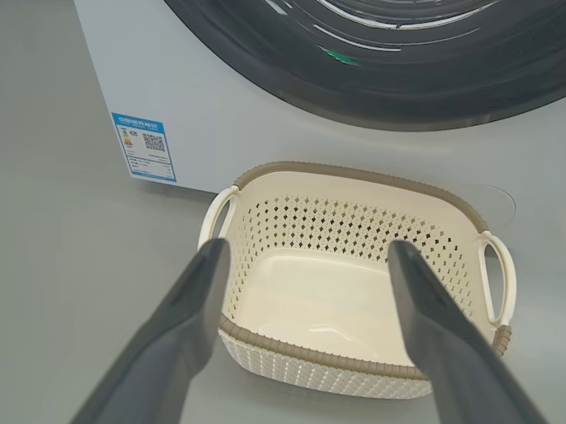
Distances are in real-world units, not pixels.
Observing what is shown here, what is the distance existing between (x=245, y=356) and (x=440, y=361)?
310mm

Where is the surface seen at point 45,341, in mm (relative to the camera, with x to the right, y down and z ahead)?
(-268, 148, 467)

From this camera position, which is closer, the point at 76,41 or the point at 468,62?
the point at 468,62

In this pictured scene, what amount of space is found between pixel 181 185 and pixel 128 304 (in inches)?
7.21

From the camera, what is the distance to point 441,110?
1.177ft

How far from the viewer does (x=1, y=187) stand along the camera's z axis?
24.29 inches

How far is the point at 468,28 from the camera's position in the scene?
31.8cm

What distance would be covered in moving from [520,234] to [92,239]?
0.595 metres

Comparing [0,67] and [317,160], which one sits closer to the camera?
[317,160]

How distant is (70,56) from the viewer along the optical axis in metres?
0.861

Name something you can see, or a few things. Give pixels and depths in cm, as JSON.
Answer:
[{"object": "blue sticker", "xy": [144, 144], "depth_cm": 54.2}, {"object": "washing machine door", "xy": [283, 62], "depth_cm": 36.5}]

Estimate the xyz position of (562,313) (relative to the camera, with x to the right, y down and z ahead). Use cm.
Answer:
(40.1, 14.7, 53.5)

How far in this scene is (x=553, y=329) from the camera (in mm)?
516

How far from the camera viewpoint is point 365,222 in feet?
1.698

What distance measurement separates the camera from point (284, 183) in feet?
1.588

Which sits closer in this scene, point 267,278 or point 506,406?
point 506,406

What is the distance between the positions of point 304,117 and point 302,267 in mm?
209

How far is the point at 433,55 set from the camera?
0.331 m
